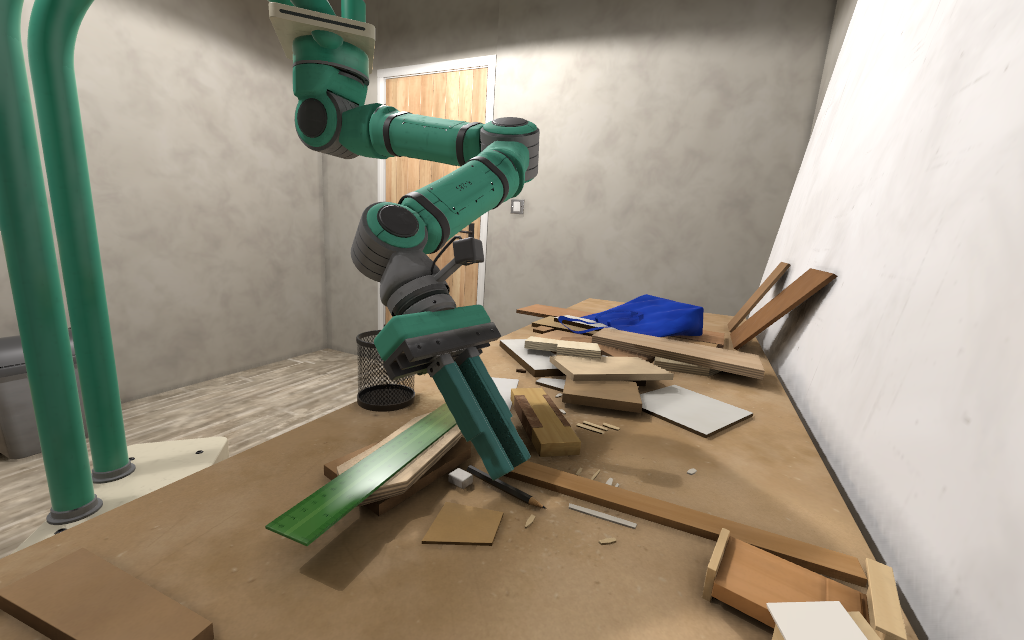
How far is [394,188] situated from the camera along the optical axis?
289.2 centimetres

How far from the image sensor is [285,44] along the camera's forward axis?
34.13 inches

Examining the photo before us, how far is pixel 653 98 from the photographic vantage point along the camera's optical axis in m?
2.115

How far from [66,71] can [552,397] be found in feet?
3.636

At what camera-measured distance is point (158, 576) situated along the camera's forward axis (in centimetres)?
29.2

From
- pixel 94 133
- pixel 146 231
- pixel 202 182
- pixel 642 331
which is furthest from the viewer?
pixel 202 182

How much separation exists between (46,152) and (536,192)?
200.8 cm

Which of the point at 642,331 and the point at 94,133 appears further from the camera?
the point at 94,133

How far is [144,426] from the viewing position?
6.579 feet

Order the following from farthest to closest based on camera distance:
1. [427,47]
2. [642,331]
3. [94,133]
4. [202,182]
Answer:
[427,47] > [202,182] > [94,133] > [642,331]

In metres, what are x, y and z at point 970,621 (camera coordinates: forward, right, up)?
(0.277, 0.308, -0.203)

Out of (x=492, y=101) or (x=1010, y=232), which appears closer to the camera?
(x=1010, y=232)

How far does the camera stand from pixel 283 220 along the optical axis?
114.66 inches

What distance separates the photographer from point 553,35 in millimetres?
2273

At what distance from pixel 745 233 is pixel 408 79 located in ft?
7.430

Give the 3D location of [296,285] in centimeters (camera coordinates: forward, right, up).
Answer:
(308.1, -160.9, 25.8)

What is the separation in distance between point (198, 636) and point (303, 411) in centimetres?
227.0

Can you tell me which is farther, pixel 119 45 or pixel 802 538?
pixel 119 45

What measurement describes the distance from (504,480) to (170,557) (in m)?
0.277

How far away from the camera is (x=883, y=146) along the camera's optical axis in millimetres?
715

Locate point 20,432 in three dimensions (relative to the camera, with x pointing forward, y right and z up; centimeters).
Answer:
(167.0, -198.9, -45.5)

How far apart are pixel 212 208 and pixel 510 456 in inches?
112.74

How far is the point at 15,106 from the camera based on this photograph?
2.225ft
